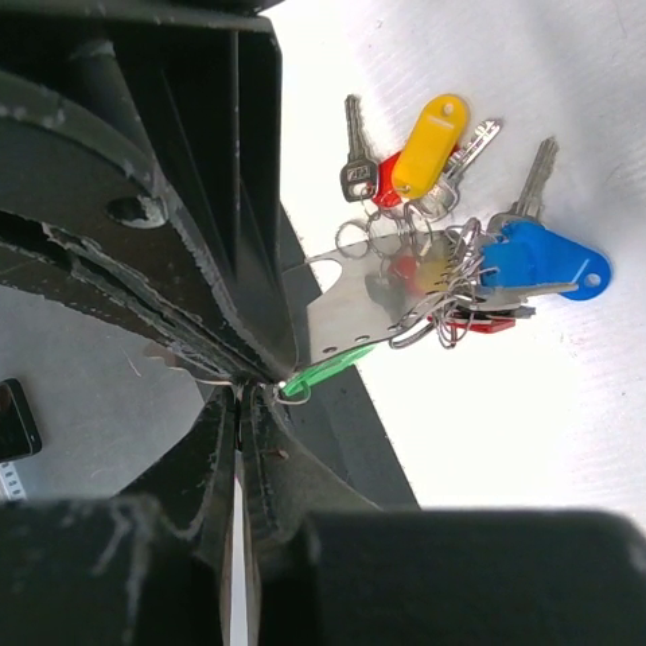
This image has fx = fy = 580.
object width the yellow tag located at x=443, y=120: 2 centimeters.
